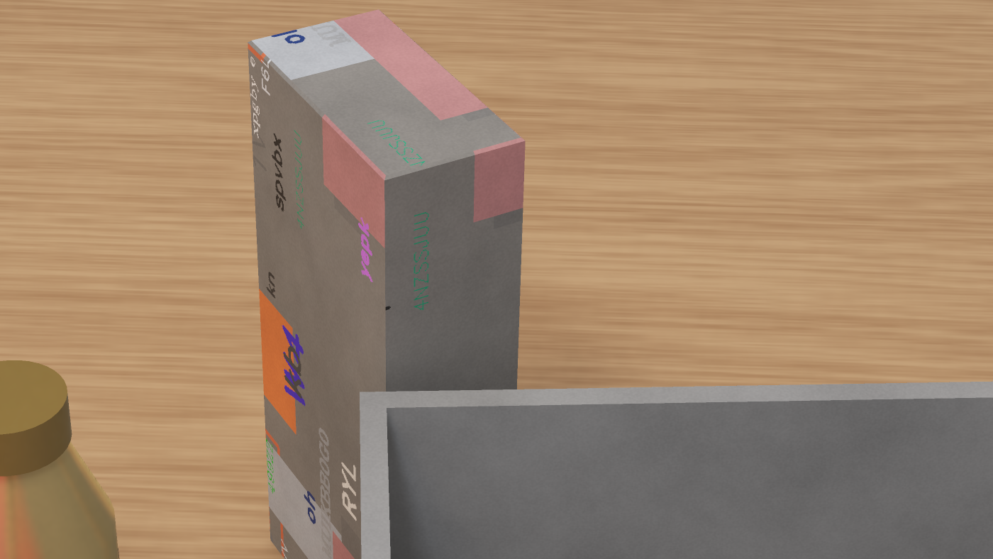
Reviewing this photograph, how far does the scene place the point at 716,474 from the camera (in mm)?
600

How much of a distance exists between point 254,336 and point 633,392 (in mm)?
252

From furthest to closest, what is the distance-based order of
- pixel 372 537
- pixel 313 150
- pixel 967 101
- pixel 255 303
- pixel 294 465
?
pixel 967 101
pixel 255 303
pixel 294 465
pixel 313 150
pixel 372 537

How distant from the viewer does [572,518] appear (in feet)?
1.987

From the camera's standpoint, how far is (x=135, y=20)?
3.290 ft

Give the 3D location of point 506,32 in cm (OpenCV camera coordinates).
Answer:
(0.4, -11.0, 100.1)

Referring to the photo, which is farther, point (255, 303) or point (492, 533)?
point (255, 303)

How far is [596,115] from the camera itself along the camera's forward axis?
0.943m

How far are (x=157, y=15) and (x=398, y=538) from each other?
459 millimetres

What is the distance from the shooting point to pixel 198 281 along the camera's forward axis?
2.743ft

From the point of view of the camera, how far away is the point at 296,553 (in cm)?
69.8

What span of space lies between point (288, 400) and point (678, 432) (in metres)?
0.133

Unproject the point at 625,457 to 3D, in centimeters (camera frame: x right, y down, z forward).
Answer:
(3.4, 4.7, 59.5)

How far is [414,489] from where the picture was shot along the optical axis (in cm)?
59.7

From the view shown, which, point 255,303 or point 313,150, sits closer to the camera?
point 313,150

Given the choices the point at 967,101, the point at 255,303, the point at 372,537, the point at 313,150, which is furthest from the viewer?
the point at 967,101

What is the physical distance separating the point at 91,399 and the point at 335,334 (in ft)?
0.613

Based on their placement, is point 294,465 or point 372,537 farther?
point 294,465

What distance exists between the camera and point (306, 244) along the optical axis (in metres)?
0.618

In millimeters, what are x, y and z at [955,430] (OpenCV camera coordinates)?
(121, 40, 596)

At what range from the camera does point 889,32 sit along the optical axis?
3.309 feet

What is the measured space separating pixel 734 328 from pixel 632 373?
48mm
